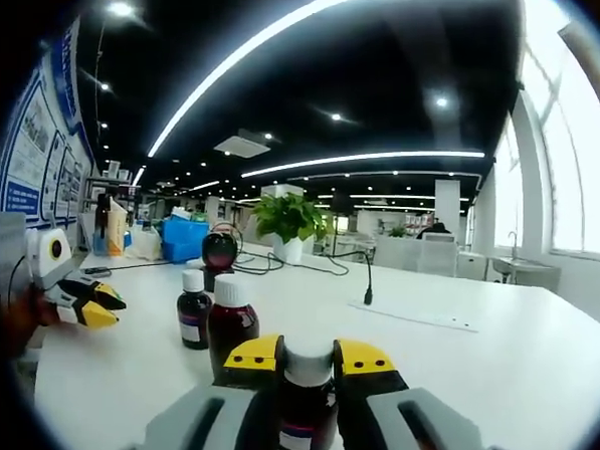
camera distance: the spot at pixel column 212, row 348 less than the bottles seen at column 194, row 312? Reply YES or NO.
YES
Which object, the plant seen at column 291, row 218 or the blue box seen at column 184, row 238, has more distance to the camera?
The plant
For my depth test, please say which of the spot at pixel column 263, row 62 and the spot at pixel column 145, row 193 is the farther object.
The spot at pixel column 145, row 193
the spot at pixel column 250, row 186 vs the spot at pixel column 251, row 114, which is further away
The spot at pixel column 250, row 186
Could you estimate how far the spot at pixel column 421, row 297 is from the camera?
Roughly 0.48 m
